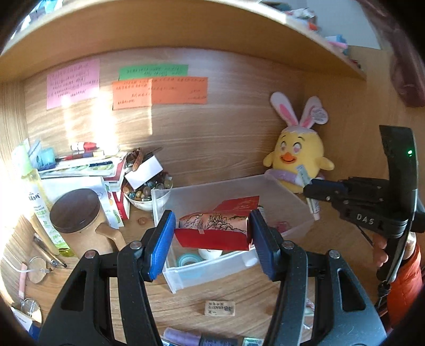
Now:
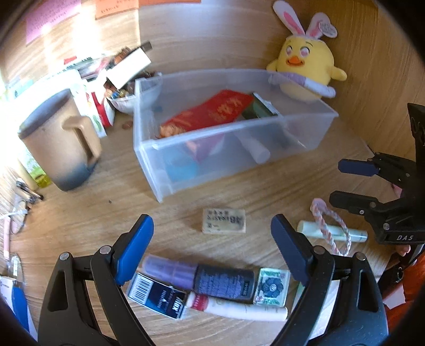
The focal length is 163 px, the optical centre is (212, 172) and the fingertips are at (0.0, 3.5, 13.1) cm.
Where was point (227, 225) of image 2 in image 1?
[222, 312]
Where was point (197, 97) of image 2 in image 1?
[202, 204]
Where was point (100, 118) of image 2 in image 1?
[119, 213]
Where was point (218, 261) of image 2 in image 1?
[215, 333]
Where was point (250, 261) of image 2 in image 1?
[237, 333]
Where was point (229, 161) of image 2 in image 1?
[226, 268]
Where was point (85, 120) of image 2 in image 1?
[117, 233]
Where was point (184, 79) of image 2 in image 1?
[191, 190]
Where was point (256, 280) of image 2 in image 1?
[241, 344]
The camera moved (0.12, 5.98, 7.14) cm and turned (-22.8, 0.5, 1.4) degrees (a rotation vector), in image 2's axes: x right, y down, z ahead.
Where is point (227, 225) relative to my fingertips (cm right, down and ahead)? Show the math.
Same point in image 1: (222, 312)
Lens distortion: too large to triangulate
Estimated depth ≈ 14.3 cm
Right of the camera ≈ 1.4 cm
Down from the camera ≈ 4.9 cm
Offset = (right, down, depth) − fingertips = (1.4, 4.9, 14.3) − (0.0, 3.5, 13.1) = (1.4, 1.4, 1.2) cm
Would closing now pinch that exact spot? maybe
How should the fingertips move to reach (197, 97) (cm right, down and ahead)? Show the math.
Same point in image 1: (202, 204)
Lens distortion: too large to triangulate
Estimated depth ≈ 25.5 cm
Right of the camera ≈ -2.4 cm
Down from the camera ≈ -12.6 cm
Offset = (right, down, depth) − fingertips = (-2.4, -12.6, 25.5) − (0.0, 3.5, 13.1) = (-2.4, -16.1, 12.4) cm
Would closing now pinch that exact spot? no
